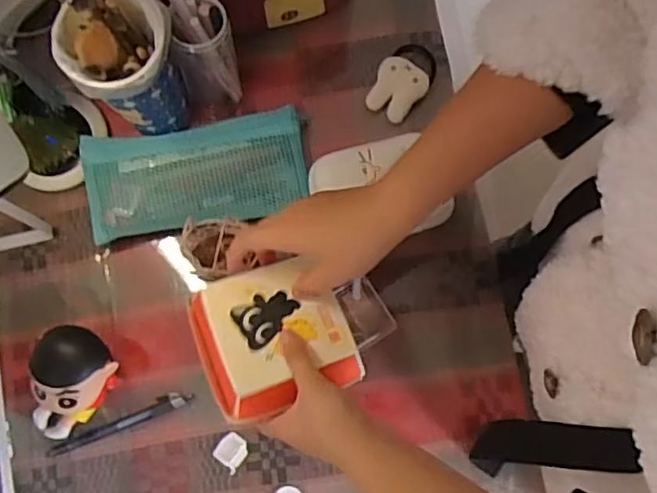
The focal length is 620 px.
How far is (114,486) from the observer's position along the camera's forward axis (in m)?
0.56

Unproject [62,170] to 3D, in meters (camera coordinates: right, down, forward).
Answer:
(-0.253, -0.072, 0.590)

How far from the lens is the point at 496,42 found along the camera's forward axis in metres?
0.36

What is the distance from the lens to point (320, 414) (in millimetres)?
441

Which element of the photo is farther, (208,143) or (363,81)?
(363,81)

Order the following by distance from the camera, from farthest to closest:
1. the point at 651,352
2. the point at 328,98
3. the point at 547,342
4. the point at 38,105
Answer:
the point at 328,98 > the point at 38,105 > the point at 547,342 > the point at 651,352

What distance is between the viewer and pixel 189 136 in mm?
591

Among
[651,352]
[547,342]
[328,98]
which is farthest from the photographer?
[328,98]

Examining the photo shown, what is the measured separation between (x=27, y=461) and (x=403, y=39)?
1.790 feet

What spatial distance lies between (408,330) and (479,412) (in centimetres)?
10.0

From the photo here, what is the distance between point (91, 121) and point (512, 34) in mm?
414

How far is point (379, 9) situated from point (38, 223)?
1.317 ft

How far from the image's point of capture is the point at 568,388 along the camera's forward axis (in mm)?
416

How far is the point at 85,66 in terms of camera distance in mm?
464

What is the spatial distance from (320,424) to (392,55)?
0.38 meters

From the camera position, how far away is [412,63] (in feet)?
2.02

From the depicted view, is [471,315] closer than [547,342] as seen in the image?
No

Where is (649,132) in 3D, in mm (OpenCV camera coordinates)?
(115, -41, 224)

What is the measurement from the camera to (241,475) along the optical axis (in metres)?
0.57

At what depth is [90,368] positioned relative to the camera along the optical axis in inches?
20.34

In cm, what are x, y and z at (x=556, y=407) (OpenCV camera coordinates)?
(15.6, 11.0, 42.6)

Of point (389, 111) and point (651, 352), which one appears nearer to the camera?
point (651, 352)

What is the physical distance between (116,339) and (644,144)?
49.8 cm
